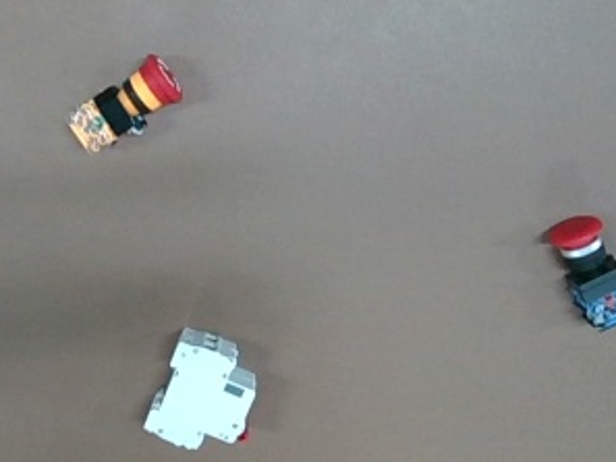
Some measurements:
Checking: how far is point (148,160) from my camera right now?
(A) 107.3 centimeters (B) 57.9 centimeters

(B) 57.9 centimeters

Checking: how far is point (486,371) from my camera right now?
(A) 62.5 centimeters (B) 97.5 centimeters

(A) 62.5 centimeters

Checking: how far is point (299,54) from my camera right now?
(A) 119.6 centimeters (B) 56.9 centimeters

(B) 56.9 centimeters

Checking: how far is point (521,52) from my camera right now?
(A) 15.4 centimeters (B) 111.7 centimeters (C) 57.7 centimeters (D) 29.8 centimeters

(C) 57.7 centimeters

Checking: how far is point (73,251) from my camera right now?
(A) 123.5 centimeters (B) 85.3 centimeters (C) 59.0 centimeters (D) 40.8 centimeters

(C) 59.0 centimeters

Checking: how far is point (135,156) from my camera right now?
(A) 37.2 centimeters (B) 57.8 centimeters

(B) 57.8 centimeters

